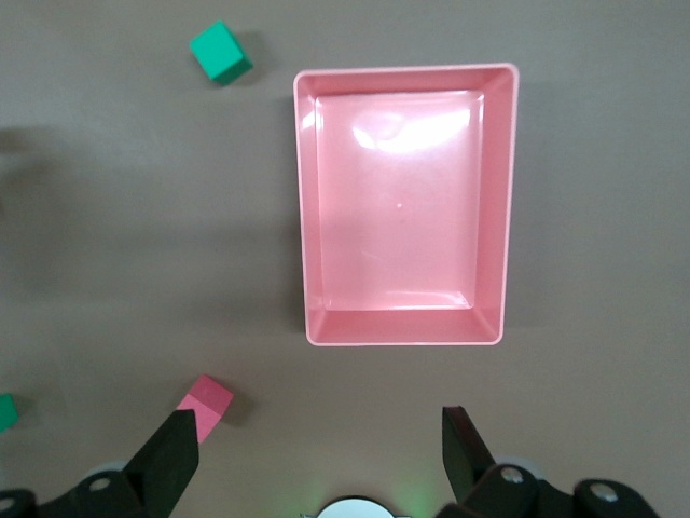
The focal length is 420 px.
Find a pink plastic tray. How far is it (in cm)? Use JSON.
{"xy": [405, 148], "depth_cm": 55.3}
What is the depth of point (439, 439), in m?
0.660
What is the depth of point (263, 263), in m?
0.605
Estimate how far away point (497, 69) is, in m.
0.451
